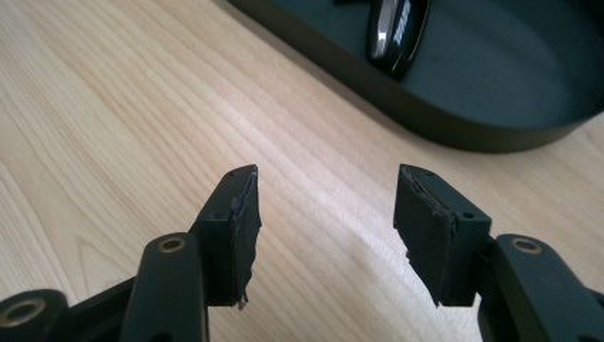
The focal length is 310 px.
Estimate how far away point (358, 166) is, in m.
0.17
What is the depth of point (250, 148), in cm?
17.6
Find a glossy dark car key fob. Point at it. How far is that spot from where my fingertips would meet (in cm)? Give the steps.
Where the fingertips would meet: pixel (325, 188), depth: about 11.2 cm
Glossy dark car key fob: pixel (399, 16), depth: about 16.7 cm
Forward = object depth - fingertip depth = 16.7 - 11.2 = 5.5 cm
Right of the fingertips: about 4.4 cm
Down from the fingertips: about -9.0 cm
Distance = sqrt(forward^2 + right^2 + down^2) = sqrt(5.5^2 + 4.4^2 + (-9.0)^2) = 11.4 cm
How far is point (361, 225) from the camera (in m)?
0.16
